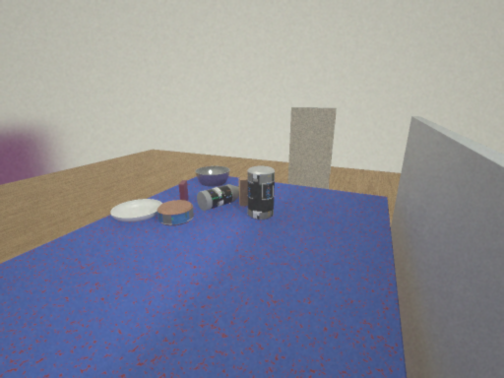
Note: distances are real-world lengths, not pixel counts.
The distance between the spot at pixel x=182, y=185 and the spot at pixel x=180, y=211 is 0.132 m.
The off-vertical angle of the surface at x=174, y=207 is 89 degrees.
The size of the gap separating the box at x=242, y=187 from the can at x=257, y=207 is 0.035 m.
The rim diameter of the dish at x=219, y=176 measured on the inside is 0.116 m.
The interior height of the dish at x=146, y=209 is 0.016 m.
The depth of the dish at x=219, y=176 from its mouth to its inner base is 0.041 m.
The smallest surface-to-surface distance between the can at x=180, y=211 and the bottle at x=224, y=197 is 0.033 m.
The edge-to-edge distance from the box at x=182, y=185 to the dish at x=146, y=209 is 0.053 m.
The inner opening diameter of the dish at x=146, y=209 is 0.118 m.
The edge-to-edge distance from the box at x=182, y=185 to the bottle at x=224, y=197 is 0.047 m.
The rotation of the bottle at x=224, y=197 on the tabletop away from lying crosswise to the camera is 41 degrees.
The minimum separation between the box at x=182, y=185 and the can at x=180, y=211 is 0.053 m.
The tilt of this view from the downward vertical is 71 degrees.
